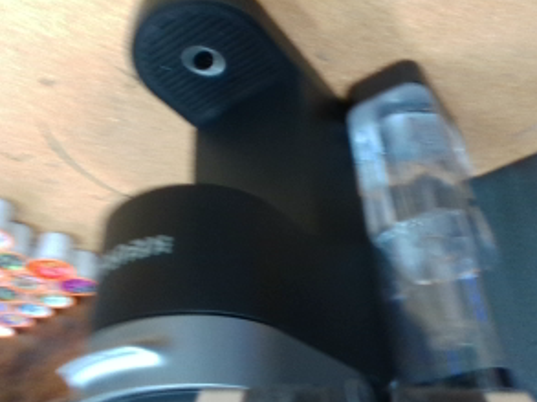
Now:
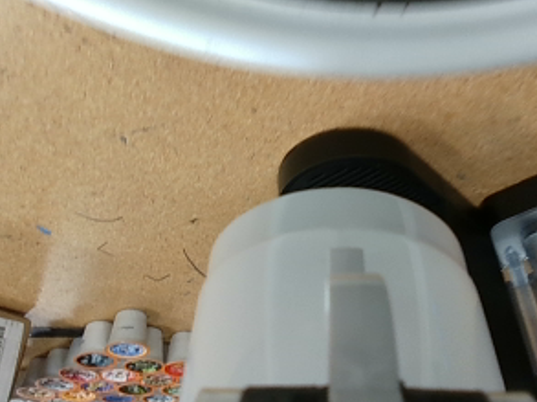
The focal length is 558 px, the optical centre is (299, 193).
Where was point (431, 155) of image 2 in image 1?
[289, 24]
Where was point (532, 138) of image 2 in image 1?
[386, 15]
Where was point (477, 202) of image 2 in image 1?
[340, 91]
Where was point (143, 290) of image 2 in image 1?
out of view
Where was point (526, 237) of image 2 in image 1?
[378, 121]
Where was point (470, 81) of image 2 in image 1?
out of view
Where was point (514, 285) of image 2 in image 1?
[361, 165]
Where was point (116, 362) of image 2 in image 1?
out of view
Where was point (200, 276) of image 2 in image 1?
[63, 159]
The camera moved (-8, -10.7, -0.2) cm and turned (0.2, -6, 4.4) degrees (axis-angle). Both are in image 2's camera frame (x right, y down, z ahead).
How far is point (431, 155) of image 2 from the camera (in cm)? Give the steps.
Same point in image 1: (289, 24)
Lens distortion: small
Without the rotation = (289, 24) rotated by (-0.2, 6, -4.4) degrees = (335, 25)
Parallax in y = 25 - 155 = -130 px
Pixels from centre = 25 - 193 = -168 px
Depth = (focal length * move down - pixels from centre * move ahead) / parallax = (558 * (-10.7) - (-168) * (-0.2)) / (-130) = (-5970.6 - 33.6) / (-130) = -6004.2 / (-130) = 46.2 cm
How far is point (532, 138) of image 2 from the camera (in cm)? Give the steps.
Same point in image 1: (386, 15)
Lens distortion: small
Without the rotation = (386, 15) rotated by (-0.2, 6, -4.4) degrees = (433, 5)
Parallax in y = 5 - 138 = -133 px
Pixels from centre = 5 - 193 = -188 px
Depth = (focal length * move down - pixels from centre * move ahead) / parallax = (558 * (-10.7) - (-188) * (-0.2)) / (-133) = (-5970.6 - 37.6) / (-133) = -6008.2 / (-133) = 45.2 cm
